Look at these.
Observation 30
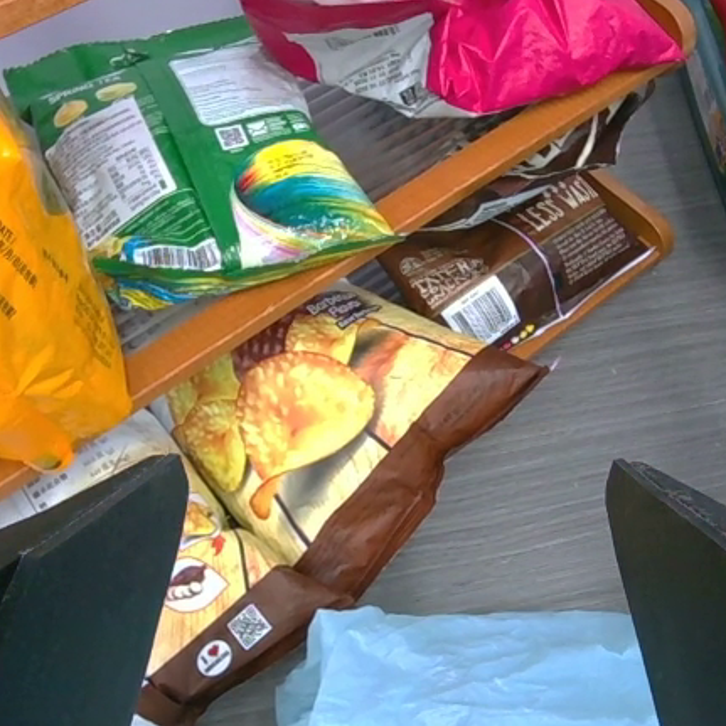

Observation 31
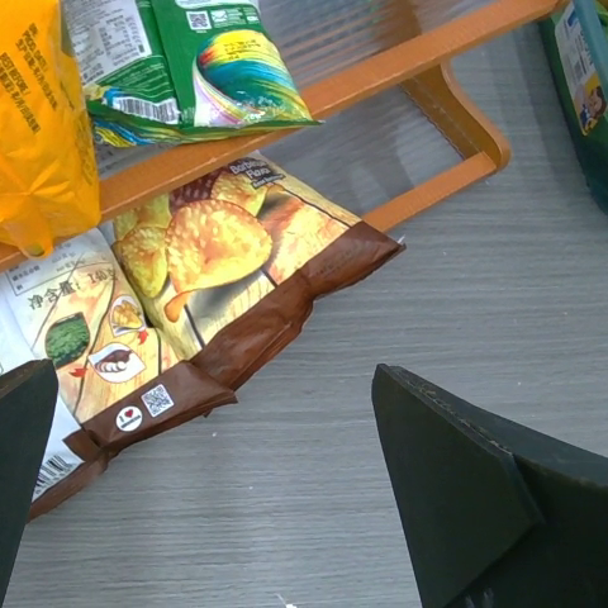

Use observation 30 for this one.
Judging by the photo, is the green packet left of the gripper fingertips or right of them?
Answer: left
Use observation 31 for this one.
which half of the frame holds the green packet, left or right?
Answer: left
